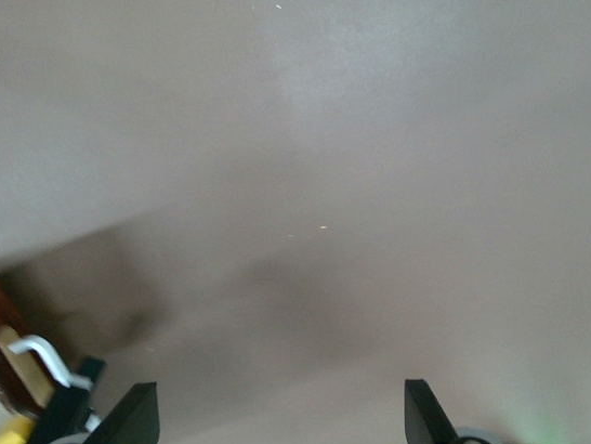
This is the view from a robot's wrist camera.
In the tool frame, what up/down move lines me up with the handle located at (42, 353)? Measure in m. 0.102 meters down.
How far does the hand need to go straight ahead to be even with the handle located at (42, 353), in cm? Approximately 28.1 centimeters.
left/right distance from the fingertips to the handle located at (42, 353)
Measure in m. 0.278 meters left.
